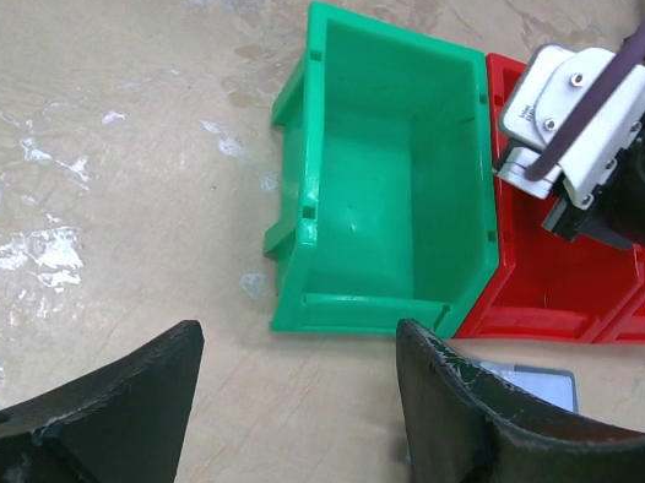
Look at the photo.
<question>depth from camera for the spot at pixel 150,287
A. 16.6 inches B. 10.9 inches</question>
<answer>B. 10.9 inches</answer>
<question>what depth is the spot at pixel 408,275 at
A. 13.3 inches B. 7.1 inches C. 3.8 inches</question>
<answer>A. 13.3 inches</answer>
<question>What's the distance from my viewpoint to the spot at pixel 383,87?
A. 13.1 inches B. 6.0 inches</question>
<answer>A. 13.1 inches</answer>
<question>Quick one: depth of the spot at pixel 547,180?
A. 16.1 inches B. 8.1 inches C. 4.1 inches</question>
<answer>B. 8.1 inches</answer>
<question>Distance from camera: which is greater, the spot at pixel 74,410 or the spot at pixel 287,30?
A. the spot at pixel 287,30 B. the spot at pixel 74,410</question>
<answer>A. the spot at pixel 287,30</answer>
